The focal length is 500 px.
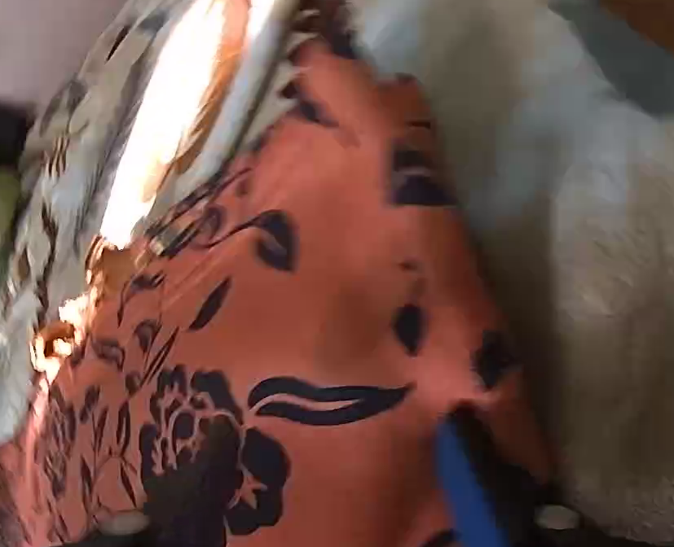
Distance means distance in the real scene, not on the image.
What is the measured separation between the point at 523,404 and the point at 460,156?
7.8 centimetres

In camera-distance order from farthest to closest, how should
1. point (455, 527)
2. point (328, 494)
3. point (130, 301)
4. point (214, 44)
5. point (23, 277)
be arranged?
point (23, 277) > point (214, 44) > point (130, 301) > point (328, 494) > point (455, 527)

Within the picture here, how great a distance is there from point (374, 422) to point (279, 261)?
0.067 meters

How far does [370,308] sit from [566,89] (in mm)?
82

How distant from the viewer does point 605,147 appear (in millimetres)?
111

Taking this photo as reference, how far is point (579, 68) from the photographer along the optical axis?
120mm

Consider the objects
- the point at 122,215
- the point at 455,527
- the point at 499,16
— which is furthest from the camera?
the point at 122,215

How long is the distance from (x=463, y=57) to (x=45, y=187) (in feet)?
1.845

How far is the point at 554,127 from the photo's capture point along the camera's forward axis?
12.3 centimetres

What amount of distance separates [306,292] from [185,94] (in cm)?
23.2

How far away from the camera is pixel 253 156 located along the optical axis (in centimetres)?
18.7

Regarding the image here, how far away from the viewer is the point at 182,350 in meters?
0.190

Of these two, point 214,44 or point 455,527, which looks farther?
point 214,44

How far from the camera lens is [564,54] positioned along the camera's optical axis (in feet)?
0.408

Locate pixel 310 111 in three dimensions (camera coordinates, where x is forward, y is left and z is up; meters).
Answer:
(0.156, 0.008, 0.052)

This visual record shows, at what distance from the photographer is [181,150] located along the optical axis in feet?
0.974

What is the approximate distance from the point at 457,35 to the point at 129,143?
29.3 centimetres

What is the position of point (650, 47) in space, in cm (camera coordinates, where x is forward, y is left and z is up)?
(10.6, -8.4, 6.2)

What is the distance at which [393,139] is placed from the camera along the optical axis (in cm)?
12.9

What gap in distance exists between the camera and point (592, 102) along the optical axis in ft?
0.379

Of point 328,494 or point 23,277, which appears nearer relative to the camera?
point 328,494

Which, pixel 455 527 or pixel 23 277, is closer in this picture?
pixel 455 527

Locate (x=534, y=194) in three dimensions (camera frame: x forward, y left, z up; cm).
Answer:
(12.4, -5.2, 2.1)
